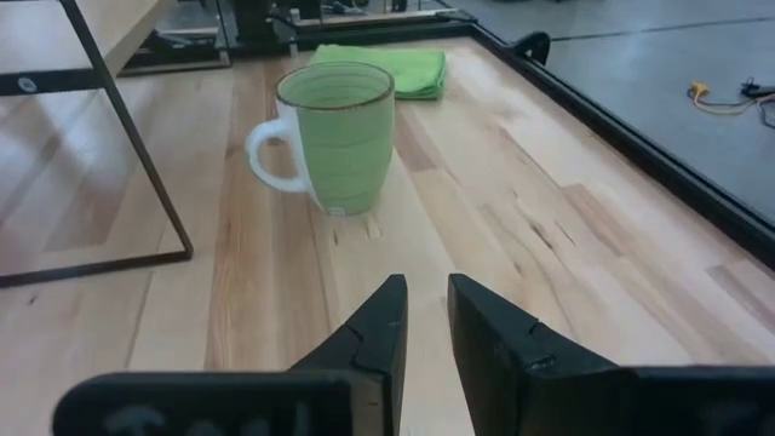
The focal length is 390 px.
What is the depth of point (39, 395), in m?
0.223
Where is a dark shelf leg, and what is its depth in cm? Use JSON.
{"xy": [142, 151], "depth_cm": 24.0}
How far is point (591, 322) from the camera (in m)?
0.258
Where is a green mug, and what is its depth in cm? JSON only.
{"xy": [336, 136], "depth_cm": 27.2}
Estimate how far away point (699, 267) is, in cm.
29.2
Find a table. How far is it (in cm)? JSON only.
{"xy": [545, 230], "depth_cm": 32.3}
